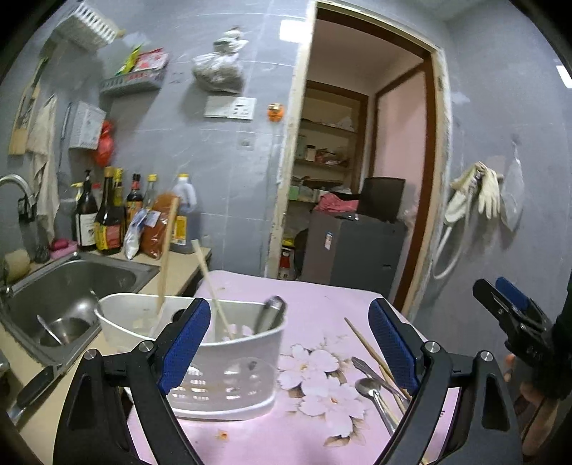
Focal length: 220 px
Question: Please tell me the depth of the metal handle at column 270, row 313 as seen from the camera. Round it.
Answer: 0.21 m

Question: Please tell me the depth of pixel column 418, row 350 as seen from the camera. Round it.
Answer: 0.07 m

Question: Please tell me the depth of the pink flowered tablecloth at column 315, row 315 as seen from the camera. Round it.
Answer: 0.43 m

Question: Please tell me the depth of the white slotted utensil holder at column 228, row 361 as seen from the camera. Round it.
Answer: 0.16 m

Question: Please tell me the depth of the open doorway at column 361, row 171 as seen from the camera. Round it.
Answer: 1.92 m

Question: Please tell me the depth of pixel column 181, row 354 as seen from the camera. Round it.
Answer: 0.07 m

